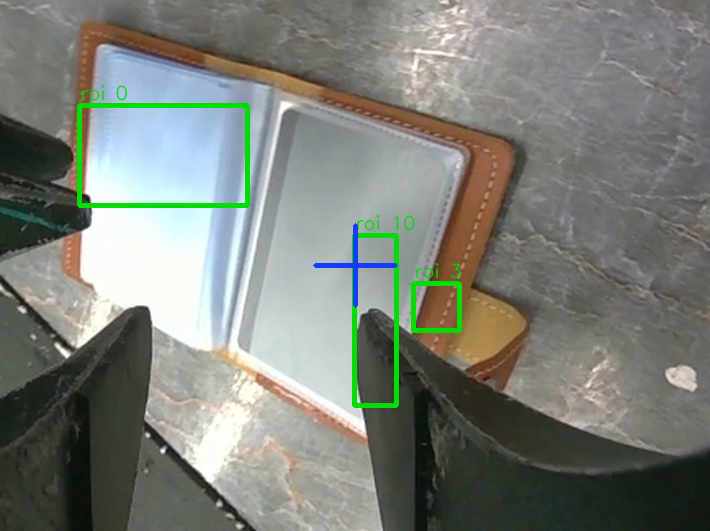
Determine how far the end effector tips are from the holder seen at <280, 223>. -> About 6.0 centimeters.
